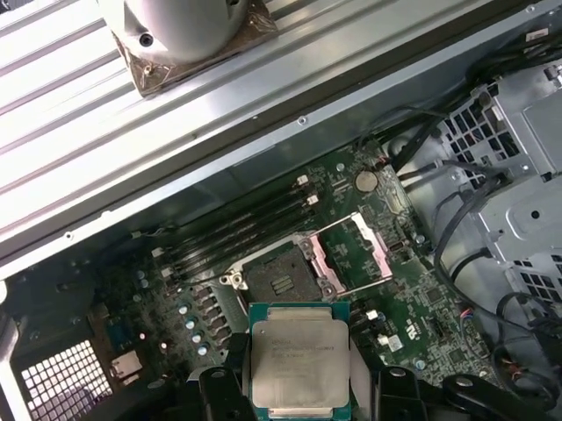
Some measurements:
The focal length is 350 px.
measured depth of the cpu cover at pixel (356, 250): 327 millimetres.
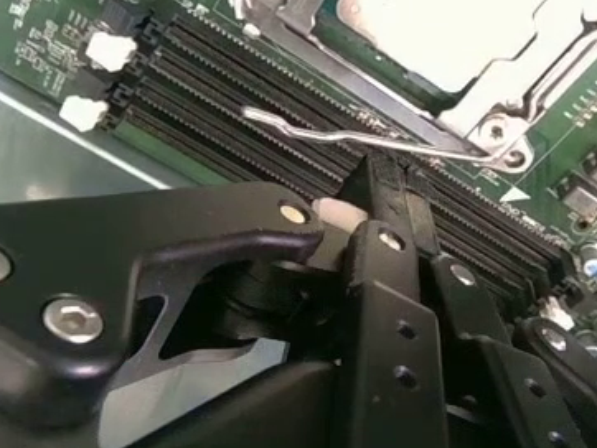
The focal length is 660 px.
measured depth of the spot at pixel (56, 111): 191 millimetres.
